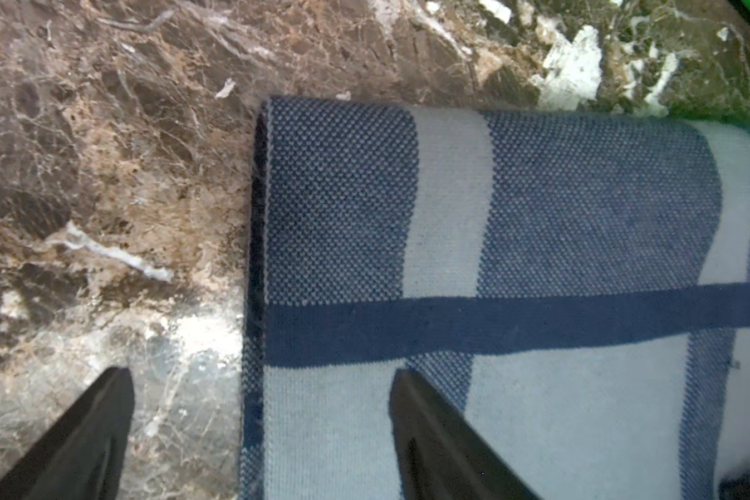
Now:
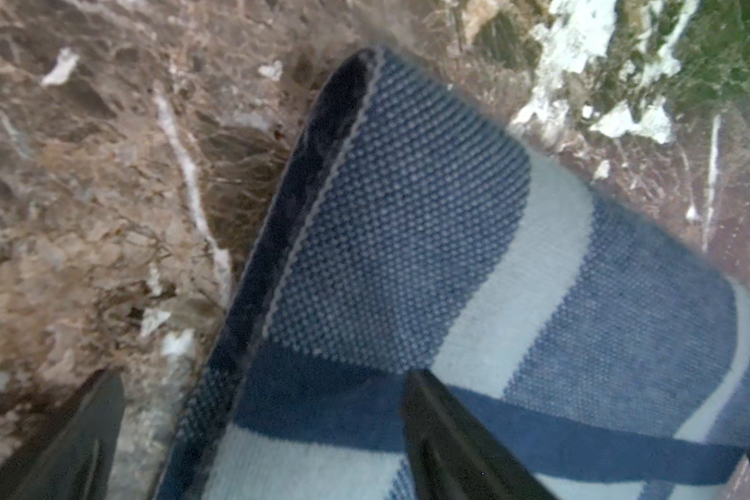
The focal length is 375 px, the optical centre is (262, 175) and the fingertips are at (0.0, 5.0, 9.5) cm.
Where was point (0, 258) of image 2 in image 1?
[180, 196]
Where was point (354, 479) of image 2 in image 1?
[373, 384]
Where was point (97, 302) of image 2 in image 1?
[228, 233]
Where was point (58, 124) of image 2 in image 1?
[220, 120]
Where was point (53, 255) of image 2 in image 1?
[208, 199]
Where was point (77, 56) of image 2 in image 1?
[234, 82]
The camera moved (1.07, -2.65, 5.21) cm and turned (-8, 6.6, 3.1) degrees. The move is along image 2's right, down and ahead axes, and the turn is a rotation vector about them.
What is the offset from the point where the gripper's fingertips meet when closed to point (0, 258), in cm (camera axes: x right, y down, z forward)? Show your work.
Match in image 1: (180, 196)
Lens distortion: small
Without the rotation = (180, 196) rotated by (8, -6.6, -3.1) degrees = (133, 149)
Parallax in x = 133 − 0 = 133 px
Pixels from centre = 133 − 262 = -129 px
Depth = (focal length × move right − pixels from centre × move ahead) ÷ parallax = (375 × 1.07 − (-129) × 5.21) ÷ 133 = (401.25 − (-672.09)) ÷ 133 = 1073.34 ÷ 133 = 8.1 cm
Right of the camera = (x − centre x) × depth ÷ focal length = (0 − 262) × 8.1 ÷ 375 = -5.7 cm
Down from the camera = (y − centre y) × depth ÷ focal length = (258 − 175) × 8.1 ÷ 375 = 1.8 cm
Offset = (right, down, depth) − fingertips = (-5.7, 1.8, 8.1) − (0.0, 5.0, 9.5) = (-5.7, -3.2, -1.4) cm
Between the fingers? no
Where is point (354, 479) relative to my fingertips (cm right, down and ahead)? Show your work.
Match in image 1: (373, 384)
Lens distortion: small
Without the rotation = (373, 384) rotated by (8, -6.6, -3.1) degrees = (331, 311)
Parallax in y = 311 − 479 = -168 px
Pixels from centre = 311 − 175 = 136 px
Depth = (focal length × move down − pixels from centre × move ahead) ÷ parallax = (375 × (-2.65) − 136 × 5.21) ÷ (-168) = (-993.75 − 708.56) ÷ (-168) = -1702.31 ÷ (-168) = 10.1 cm
Right of the camera ≈ 2.5 cm
Down from the camera ≈ 7.7 cm
Offset = (right, down, depth) − fingertips = (2.5, 7.7, 10.1) − (0.0, 5.0, 9.5) = (2.5, 2.7, 0.6) cm
Between the fingers? no
